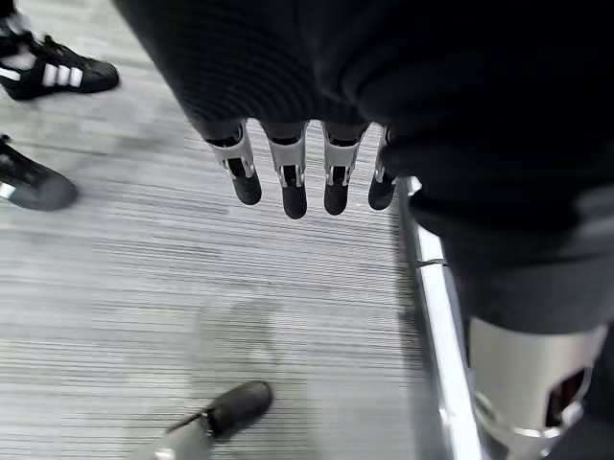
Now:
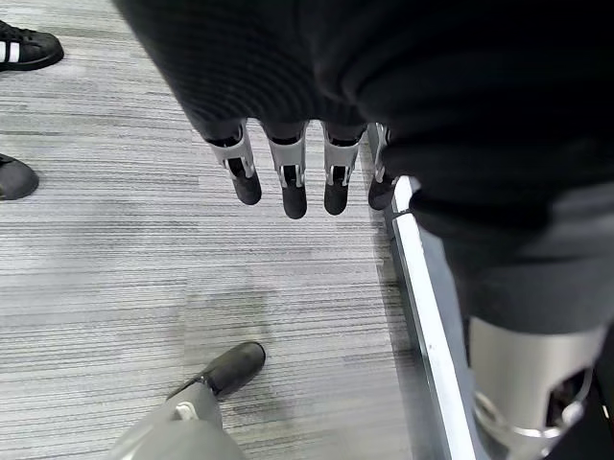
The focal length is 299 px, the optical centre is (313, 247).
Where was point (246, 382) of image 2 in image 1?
[249, 425]
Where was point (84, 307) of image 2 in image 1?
[100, 324]
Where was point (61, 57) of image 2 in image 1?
[116, 85]
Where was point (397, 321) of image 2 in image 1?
[415, 376]
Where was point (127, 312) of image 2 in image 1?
[140, 335]
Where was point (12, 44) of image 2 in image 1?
[74, 70]
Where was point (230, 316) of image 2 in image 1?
[241, 350]
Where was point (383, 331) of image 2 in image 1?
[399, 384]
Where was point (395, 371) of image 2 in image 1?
[409, 432]
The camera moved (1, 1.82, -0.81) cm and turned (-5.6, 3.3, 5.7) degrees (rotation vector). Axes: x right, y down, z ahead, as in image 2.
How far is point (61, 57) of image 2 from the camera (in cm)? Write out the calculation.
Match in image 1: (116, 85)
Lens distortion: small
Without the rotation = (116, 85) rotated by (5.6, -3.3, -5.7) degrees = (59, 61)
Parallax in y = 61 − 57 = 4 px, too small to triangulate
Depth by eye ≈ 65.4 cm
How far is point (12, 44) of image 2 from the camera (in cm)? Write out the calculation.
Match in image 1: (74, 70)
Lens distortion: too large to triangulate
Depth by eye ≈ 58.9 cm
